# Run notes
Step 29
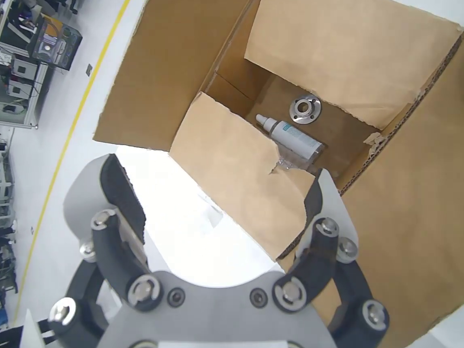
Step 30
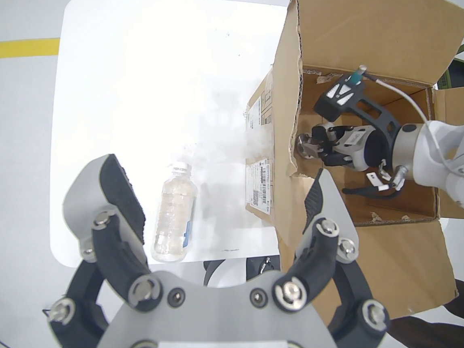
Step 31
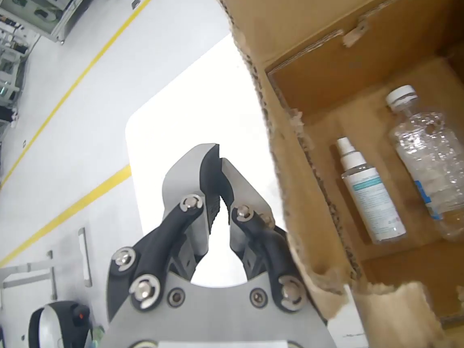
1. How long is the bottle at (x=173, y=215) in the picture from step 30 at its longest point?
18.5 centimetres
